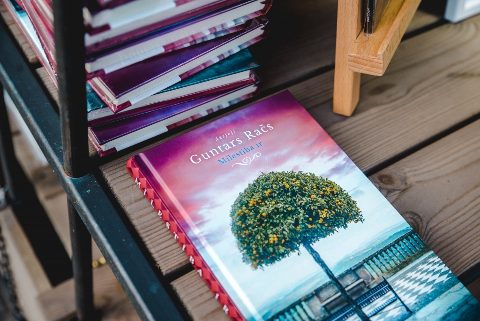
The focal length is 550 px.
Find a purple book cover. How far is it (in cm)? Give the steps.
Pixel: (162, 64)
Opposite edges: (96, 92), (266, 23)
Span in the image = sqrt((266 - 96)^2 + (92 - 23)^2) = 183 px
True span ≈ 13.3 cm
Distance from the camera = focal length * true span / span in the image = 550 * 13.3 / 183 = 40.0 cm
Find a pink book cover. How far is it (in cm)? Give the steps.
Pixel: (176, 124)
Opposite edges: (95, 149), (257, 93)
Span in the image = sqrt((257 - 95)^2 + (149 - 93)^2) = 171 px
True span ≈ 14.1 cm
Distance from the camera = focal length * true span / span in the image = 550 * 14.1 / 171 = 45.4 cm
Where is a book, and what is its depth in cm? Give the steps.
Pixel: (171, 67)
Opposite edges: (99, 96), (267, 25)
Span in the image = sqrt((267 - 99)^2 + (96 - 25)^2) = 182 px
True span ≈ 13.5 cm
Distance from the camera = focal length * true span / span in the image = 550 * 13.5 / 182 = 40.8 cm
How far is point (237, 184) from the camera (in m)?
0.401
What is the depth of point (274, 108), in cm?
44.8
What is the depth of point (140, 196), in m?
0.414
